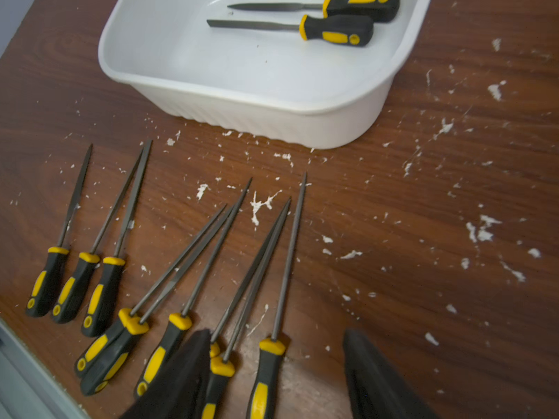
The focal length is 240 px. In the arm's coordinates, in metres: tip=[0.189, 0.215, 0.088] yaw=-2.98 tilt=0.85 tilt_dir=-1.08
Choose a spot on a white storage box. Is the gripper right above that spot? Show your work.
White storage box: at (264, 83)
Spot straight below the gripper: (303, 325)
Gap right in the image ~ -0.027 m
Gap up in the image ~ 0.196 m
Image right, in the arm's axes = (cos(yaw), sin(yaw)) = (cos(-2.98), sin(-2.98)) = (-0.987, -0.161)
Image up, in the arm's axes = (-sin(yaw), cos(yaw)) = (0.161, -0.987)
Move = gap right * image right + gap up * image up = -0.027 * (-0.987, -0.161) + 0.196 * (0.161, -0.987) = (0.058, -0.189) m
New position = tip + move = (0.189, 0.215) + (0.058, -0.189) = (0.247, 0.026) m
Distance to move = sqrt(0.058**2 + (-0.189)**2) = 0.198 m
Lined up (within 0.02 m)? 0.198 >= 0.02, so no
